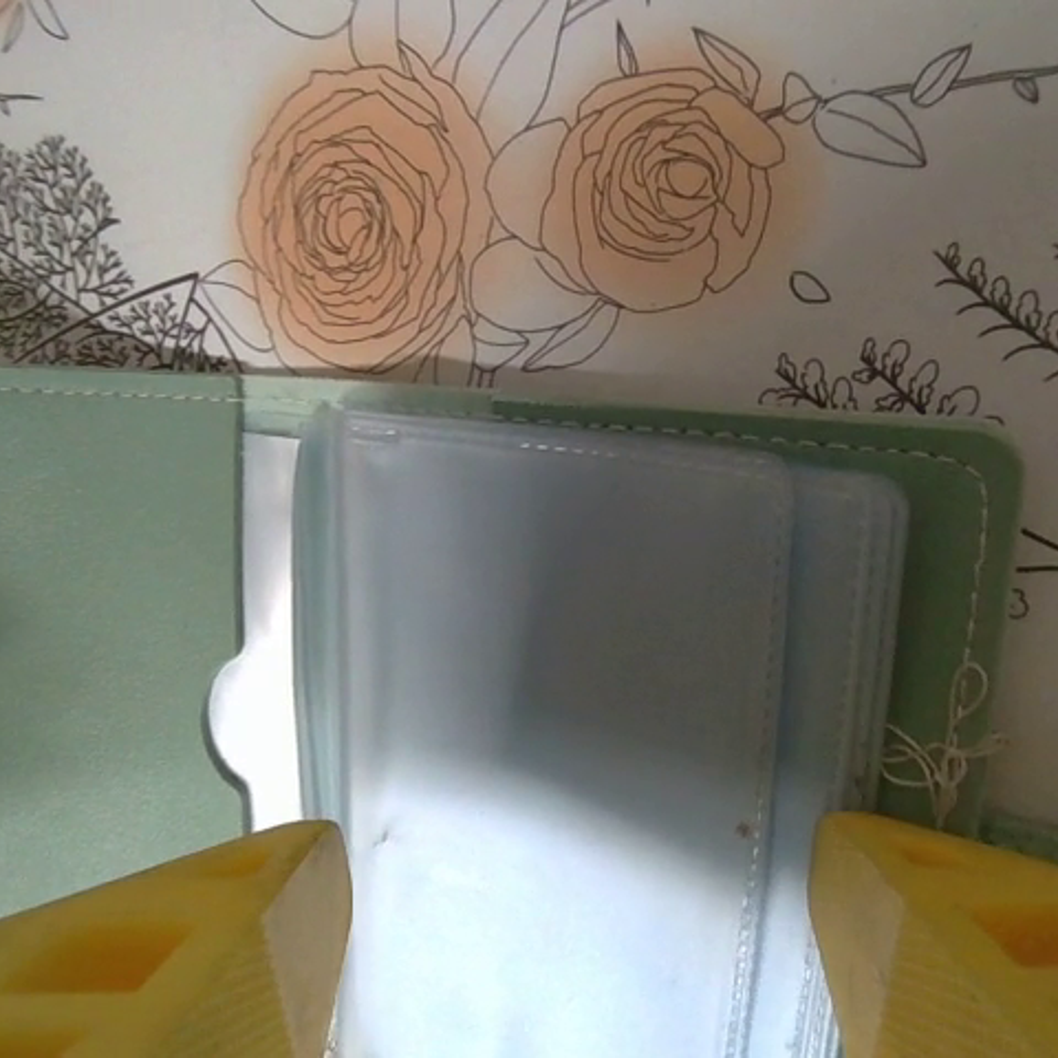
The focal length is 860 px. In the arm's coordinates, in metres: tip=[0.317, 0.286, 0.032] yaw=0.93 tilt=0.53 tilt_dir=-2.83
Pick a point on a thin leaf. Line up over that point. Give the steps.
Thin leaf: at (933, 82)
Going straight down, the gripper lands at: (616, 816)
Offset right in the picture: about 0.032 m
Offset up in the picture: about 0.079 m
Picture right, in the arm's axes = (cos(yaw), sin(yaw)) = (cos(0.93), sin(0.93)) = (0.598, 0.802)
Picture up, in the arm's axes = (-sin(yaw), cos(yaw)) = (-0.802, 0.598)
Move = offset right * picture right + offset up * picture up = 0.032 * (0.598, 0.802) + 0.079 * (-0.802, 0.598) = (-0.044, 0.073) m
Target = tip + move = (0.317, 0.286) + (-0.044, 0.073) = (0.273, 0.359) m
Length of the move = sqrt((-0.044)^2 + 0.073^2) = 0.085 m
Lined up before moving (within 0.02 m)? 0.085 >= 0.02, so no
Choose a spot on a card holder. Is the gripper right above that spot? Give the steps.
Card holder: at (591, 651)
Going straight down, the gripper lands at: (616, 816)
Offset right in the picture: about -0.001 m
Offset up in the picture: about 0.020 m
Picture right, in the arm's axes = (cos(yaw), sin(yaw)) = (cos(0.93), sin(0.93)) = (0.598, 0.802)
Picture up, in the arm's axes = (-sin(yaw), cos(yaw)) = (-0.802, 0.598)
Move = offset right * picture right + offset up * picture up = -0.001 * (0.598, 0.802) + 0.020 * (-0.802, 0.598) = (-0.017, 0.011) m
Target = tip + move = (0.317, 0.286) + (-0.017, 0.011) = (0.300, 0.297) m
Length of the move = sqrt((-0.017)^2 + 0.011^2) = 0.02025 m
Lined up (within 0.02 m)? 0.02025 >= 0.02, so no
